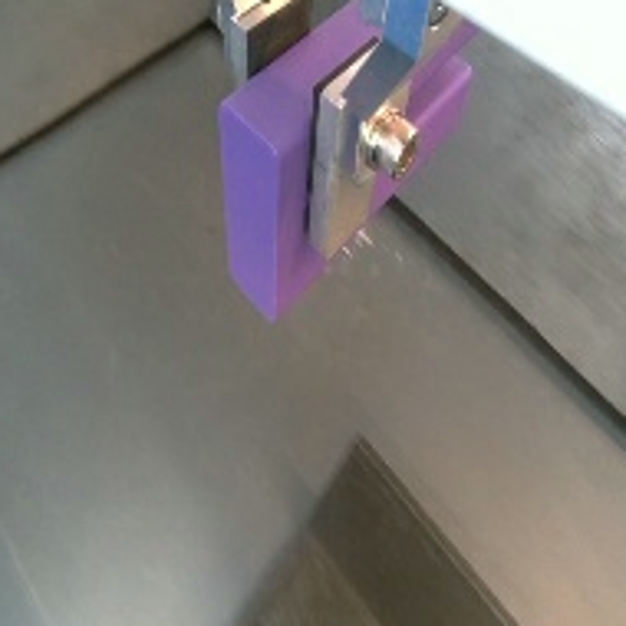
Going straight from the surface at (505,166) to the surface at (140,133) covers 22.6cm.
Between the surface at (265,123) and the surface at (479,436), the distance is 19.4cm.
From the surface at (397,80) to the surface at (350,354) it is 18.1cm.
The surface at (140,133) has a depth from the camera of 33.0cm.
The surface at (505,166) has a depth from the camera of 29.5cm.
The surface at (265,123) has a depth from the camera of 12.3cm.
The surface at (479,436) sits 27.1cm from the camera.
